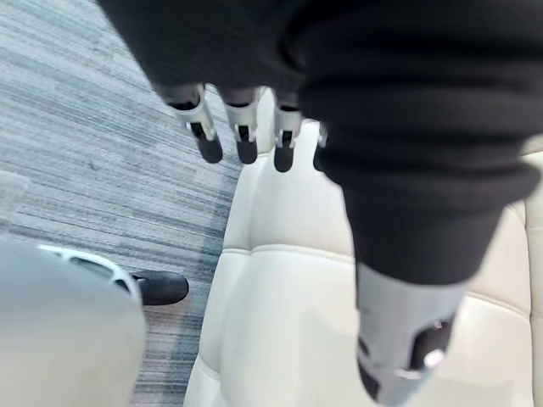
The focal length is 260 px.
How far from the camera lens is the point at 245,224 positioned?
0.42 m

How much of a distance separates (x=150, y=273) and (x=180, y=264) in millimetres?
59

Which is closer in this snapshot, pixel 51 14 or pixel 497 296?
pixel 497 296

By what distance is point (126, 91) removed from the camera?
0.53 m

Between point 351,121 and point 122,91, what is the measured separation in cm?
62.2

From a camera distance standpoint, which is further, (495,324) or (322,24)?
(495,324)

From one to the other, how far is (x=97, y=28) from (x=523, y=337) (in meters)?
0.93

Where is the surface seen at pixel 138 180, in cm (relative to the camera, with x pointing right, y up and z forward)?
(-27.9, 6.3, 51.2)

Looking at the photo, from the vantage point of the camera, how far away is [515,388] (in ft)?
1.09

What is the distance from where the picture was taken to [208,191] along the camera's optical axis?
573 millimetres

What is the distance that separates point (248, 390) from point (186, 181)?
0.42 m

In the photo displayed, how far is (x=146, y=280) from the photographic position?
464mm

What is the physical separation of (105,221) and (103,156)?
126mm

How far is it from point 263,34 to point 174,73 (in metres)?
0.03

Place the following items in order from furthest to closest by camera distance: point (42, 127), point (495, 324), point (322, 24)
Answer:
point (42, 127) → point (495, 324) → point (322, 24)

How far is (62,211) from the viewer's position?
452mm

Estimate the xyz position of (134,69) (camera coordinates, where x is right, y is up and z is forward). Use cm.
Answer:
(-30.4, 30.0, 54.2)

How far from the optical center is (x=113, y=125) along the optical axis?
1.661 ft

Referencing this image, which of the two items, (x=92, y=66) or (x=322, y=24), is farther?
(x=92, y=66)

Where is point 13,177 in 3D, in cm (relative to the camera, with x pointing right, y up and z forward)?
(-44.7, 5.7, 42.9)

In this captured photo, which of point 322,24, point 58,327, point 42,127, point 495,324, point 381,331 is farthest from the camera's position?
point 42,127

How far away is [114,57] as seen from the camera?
1.727 feet

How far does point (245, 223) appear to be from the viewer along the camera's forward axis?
421 mm
